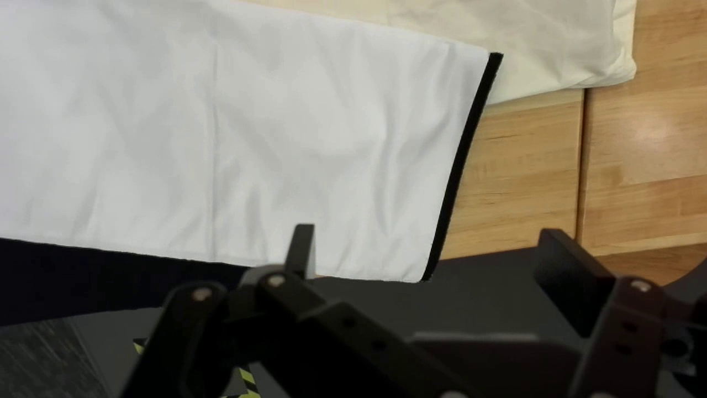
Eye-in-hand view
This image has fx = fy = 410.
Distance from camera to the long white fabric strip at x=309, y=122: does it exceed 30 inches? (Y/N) N
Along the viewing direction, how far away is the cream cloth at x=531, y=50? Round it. about 16 inches
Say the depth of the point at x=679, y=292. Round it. about 64 inches
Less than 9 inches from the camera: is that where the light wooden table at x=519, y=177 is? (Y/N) N
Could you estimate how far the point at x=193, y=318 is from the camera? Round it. about 4 inches
